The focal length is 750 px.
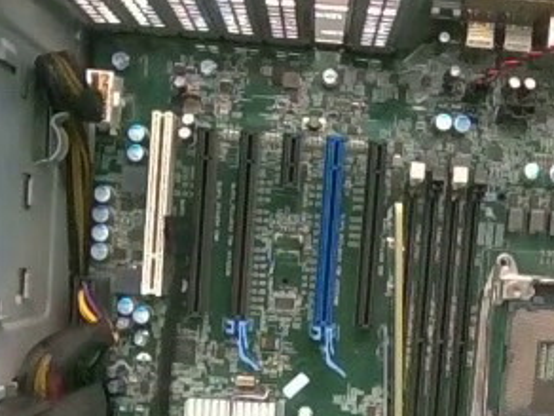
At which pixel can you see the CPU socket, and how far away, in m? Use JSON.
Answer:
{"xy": [553, 363], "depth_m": 0.353}

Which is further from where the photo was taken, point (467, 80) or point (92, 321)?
point (467, 80)

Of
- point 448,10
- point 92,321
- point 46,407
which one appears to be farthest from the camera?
point 448,10

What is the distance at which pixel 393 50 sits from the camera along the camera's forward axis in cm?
36.2

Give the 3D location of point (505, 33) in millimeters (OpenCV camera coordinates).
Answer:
(107, -81, 353)

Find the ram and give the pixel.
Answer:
(403, 390)

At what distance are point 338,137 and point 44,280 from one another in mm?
148

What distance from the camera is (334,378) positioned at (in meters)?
0.361

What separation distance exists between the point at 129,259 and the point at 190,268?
3.1 cm

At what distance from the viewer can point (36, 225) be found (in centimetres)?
32.7

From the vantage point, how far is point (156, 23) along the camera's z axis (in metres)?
0.359

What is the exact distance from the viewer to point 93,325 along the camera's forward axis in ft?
1.018

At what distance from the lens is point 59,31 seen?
0.341 m

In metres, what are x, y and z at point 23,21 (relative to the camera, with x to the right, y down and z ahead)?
(-0.095, -0.069, 0.303)

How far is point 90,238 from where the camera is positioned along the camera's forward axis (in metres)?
0.368

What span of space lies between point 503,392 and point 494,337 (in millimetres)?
28

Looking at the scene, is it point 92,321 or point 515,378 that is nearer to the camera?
point 92,321

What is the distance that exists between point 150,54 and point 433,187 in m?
0.149

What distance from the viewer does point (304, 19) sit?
1.085 feet
